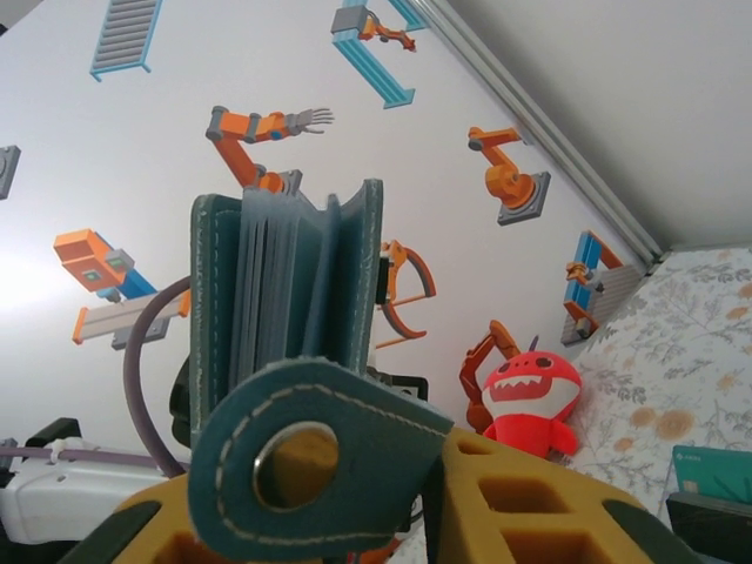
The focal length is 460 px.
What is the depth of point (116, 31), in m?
0.69
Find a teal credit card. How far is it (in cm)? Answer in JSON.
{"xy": [713, 472], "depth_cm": 33.8}
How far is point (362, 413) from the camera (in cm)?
6.4
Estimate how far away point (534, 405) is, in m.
0.58
